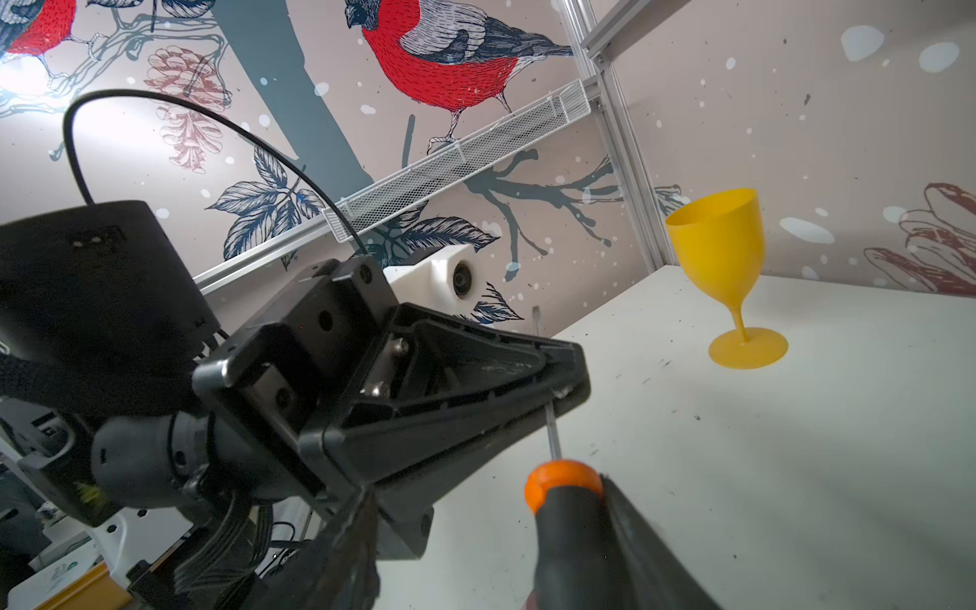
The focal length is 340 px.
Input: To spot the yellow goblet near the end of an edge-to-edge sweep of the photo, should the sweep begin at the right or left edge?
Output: left
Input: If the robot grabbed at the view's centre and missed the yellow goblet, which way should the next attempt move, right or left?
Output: right
